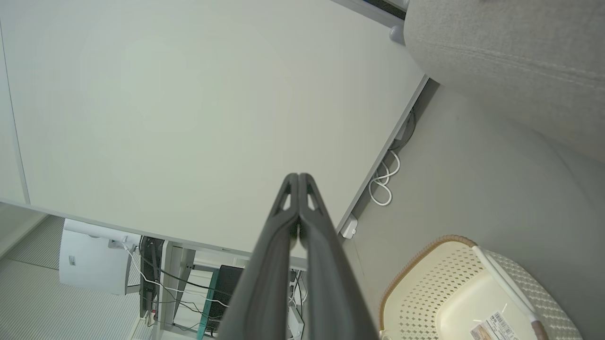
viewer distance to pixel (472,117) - 59.0 cm
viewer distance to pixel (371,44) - 64.3 cm
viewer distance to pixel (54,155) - 71.9 cm
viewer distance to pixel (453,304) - 49.1 cm
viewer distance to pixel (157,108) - 67.8 cm
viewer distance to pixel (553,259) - 36.1 cm
